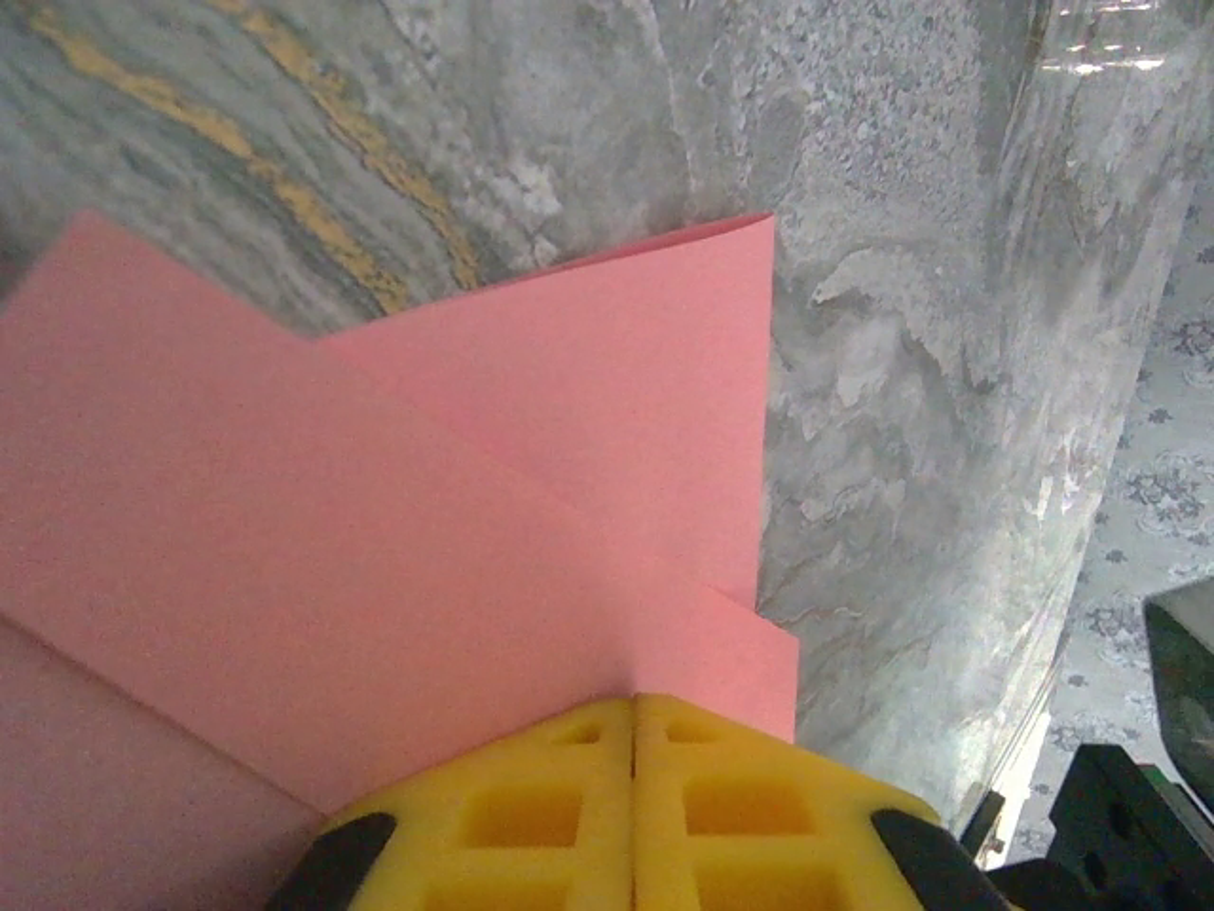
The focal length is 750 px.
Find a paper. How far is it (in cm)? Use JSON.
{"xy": [262, 545], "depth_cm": 5.4}
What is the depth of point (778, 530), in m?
0.119
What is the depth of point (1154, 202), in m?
0.331
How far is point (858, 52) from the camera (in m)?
0.098
